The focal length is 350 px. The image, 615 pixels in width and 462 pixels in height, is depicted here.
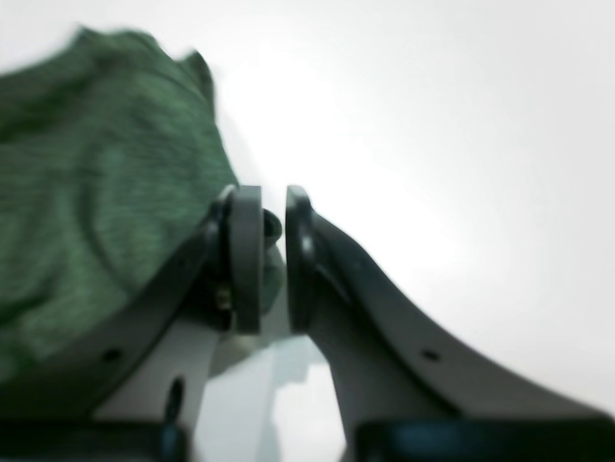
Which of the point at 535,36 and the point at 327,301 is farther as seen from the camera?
the point at 535,36

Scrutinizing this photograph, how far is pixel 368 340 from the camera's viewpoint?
0.218 feet

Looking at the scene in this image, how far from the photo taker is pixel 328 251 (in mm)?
87

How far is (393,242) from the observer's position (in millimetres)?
204

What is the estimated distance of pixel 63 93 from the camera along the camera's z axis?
199mm

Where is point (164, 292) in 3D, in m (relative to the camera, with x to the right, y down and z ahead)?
(-0.030, 0.013, 0.072)

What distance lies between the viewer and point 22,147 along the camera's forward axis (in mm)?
191

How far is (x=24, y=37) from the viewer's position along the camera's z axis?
21.6cm

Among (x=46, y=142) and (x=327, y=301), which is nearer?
(x=327, y=301)

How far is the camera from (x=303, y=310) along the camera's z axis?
99 millimetres

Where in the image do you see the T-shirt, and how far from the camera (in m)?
(40, 192), 0.188 m

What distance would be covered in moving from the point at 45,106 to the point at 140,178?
0.250ft

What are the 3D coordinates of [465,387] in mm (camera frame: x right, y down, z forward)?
(22, 22, 51)

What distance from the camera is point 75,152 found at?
193 mm

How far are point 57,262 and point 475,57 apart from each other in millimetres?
264

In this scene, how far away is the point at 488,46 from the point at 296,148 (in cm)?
12.8

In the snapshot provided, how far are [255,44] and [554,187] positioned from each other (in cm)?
19.3
